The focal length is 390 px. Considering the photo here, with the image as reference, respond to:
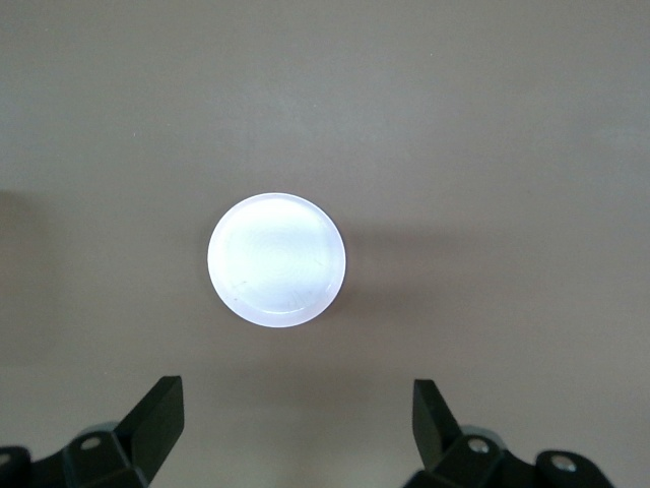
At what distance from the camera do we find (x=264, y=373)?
1.879 ft

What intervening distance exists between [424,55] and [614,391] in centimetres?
54.2

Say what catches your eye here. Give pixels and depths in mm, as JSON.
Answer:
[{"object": "pale pink plate", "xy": [276, 259], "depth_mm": 536}]

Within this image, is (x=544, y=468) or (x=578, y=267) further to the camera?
(x=578, y=267)

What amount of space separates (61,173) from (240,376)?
37.3 centimetres

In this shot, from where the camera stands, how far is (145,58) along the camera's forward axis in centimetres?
49.4

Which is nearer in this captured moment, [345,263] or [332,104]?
[332,104]

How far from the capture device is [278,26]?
1.591 ft

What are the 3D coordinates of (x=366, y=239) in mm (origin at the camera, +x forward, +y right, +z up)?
(533, 52, 8)

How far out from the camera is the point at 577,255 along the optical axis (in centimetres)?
53.2

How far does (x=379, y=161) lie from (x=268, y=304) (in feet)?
0.805

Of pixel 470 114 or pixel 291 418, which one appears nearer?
pixel 470 114

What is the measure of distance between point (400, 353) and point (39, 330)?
52.5 cm

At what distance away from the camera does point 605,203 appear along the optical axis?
519 millimetres

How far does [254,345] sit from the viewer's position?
22.24 inches

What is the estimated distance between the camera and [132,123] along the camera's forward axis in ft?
1.671

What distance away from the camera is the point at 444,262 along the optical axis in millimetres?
537

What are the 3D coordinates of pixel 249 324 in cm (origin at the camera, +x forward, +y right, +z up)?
(55.9, -11.1, -11.3)
